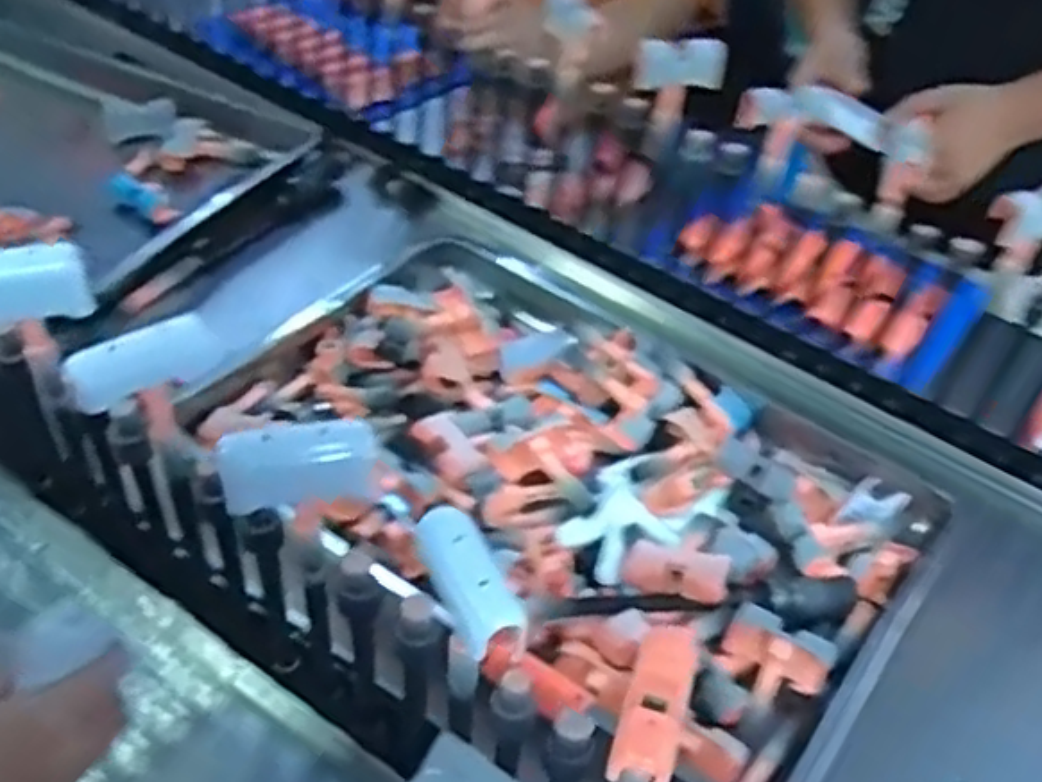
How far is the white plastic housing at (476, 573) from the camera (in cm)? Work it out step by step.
Edges: (439, 504), (517, 652)
True span ≈ 7.8 cm
Span in pixels = sqrt((517 - 439)^2 + (652 - 504)^2) = 167 px
Focal length ≈ 1010 px
Distance from the camera = focal length * true span / span in pixels = 1010 * 7.8 / 167 = 47.2 cm
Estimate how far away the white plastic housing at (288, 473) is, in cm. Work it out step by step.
Edges: (216, 472), (382, 451)
True span ≈ 8.7 cm
Span in pixels = sqrt((382 - 216)^2 + (472 - 451)^2) = 167 px
Distance from the camera = focal length * true span / span in pixels = 1010 * 8.7 / 167 = 52.6 cm
